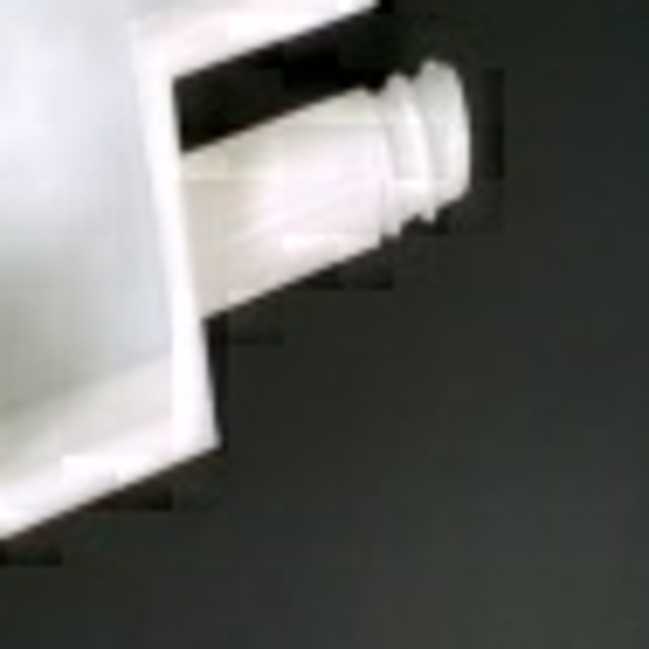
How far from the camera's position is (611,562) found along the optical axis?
21.2 centimetres

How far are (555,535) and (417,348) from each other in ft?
0.118

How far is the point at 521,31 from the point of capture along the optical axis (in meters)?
0.196

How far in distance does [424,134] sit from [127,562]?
0.219ft

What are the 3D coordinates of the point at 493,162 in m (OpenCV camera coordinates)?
(0.031, -0.016, 0.198)

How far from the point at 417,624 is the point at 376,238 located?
0.157 feet

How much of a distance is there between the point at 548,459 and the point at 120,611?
0.082m

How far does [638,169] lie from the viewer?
8.04 inches

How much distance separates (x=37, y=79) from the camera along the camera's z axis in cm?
17.8

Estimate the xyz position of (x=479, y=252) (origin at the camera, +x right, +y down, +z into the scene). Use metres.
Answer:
(0.028, -0.007, 0.199)

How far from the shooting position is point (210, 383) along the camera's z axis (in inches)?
7.51

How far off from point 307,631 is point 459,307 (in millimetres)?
44

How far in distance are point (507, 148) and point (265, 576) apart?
0.062 meters

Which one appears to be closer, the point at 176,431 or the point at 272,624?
the point at 176,431

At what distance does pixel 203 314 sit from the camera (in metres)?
0.175

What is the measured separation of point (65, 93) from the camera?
0.589 feet

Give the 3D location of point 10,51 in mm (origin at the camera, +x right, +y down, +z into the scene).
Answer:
(-50, -24, 177)

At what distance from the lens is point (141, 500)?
0.626 feet

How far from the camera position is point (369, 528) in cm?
20.0

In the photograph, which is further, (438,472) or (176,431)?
(438,472)

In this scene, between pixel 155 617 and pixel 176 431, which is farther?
pixel 155 617
